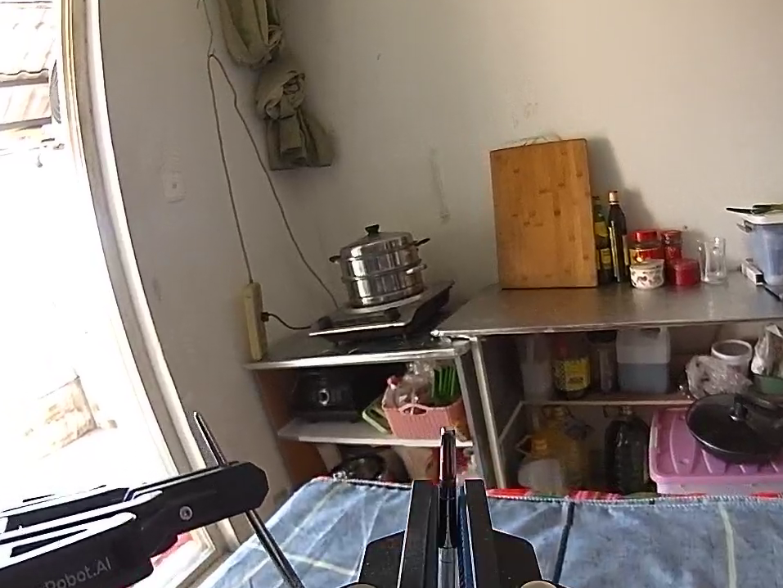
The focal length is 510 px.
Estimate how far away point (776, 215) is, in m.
1.010
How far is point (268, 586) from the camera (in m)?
0.492
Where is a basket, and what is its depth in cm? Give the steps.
Pixel: (415, 420)
Edges: (389, 425), (467, 418)
Apparent span = sqrt((467 - 389)**2 + (425 - 418)**2) = 78 px
Physical span ~ 22.1 cm
Distance = focal length * physical span / apparent span = 510 * 22.1 / 78 = 144.5 cm
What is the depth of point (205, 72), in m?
1.260
